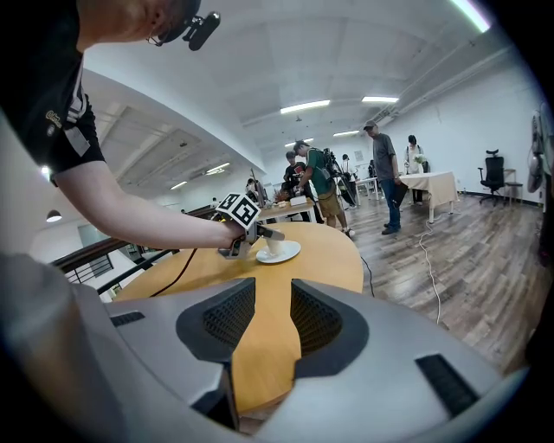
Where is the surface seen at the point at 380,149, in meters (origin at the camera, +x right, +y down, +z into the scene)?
(1.421, -0.936, 1.382)

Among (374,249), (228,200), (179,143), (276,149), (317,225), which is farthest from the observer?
(276,149)

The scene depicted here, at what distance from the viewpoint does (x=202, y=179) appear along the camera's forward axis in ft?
17.675

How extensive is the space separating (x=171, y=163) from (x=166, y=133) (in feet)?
6.292

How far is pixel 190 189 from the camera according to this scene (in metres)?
5.452

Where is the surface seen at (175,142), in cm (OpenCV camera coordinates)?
(-315.7, -237.8, 317.4)

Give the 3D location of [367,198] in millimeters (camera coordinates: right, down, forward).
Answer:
(3357, -713, 4216)

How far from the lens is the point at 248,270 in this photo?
1.243 ft

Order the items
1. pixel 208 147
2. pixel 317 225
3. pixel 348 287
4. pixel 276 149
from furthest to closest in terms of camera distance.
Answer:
pixel 276 149
pixel 208 147
pixel 317 225
pixel 348 287

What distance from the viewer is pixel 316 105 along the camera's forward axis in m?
2.442

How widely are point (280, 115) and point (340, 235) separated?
15.008 feet

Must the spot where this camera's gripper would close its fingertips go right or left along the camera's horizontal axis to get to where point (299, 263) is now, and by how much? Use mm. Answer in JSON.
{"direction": "right", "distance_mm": 71}

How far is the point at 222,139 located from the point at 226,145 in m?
0.188

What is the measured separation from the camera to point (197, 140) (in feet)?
11.762

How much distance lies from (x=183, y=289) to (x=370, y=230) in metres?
2.539

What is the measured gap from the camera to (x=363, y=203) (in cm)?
375.9

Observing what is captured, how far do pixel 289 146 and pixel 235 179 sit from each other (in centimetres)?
276.2

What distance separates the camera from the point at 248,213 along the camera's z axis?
0.316m

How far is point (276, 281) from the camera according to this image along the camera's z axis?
29.7 centimetres

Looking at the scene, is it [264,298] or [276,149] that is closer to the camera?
[264,298]

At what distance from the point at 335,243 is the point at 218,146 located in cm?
276.3

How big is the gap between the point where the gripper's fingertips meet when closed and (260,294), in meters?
0.197

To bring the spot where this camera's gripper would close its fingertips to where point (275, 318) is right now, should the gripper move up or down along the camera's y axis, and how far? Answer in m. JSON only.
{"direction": "down", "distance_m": 0.120}

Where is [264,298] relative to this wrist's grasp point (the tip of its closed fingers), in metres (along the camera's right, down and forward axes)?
(-0.017, 0.116, 0.141)

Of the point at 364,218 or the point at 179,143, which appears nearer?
the point at 364,218

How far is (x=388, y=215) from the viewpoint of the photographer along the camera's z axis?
91.40 inches

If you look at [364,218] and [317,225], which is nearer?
[317,225]
